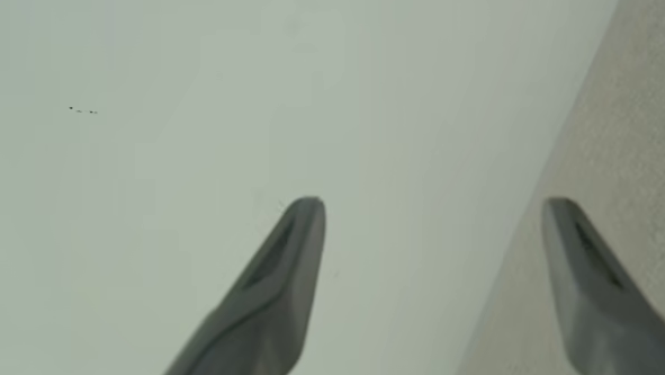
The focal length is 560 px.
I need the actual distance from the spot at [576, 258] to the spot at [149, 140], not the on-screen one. 727 millimeters
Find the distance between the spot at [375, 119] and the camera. 673 millimeters
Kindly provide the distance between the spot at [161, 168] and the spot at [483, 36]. 454 millimeters
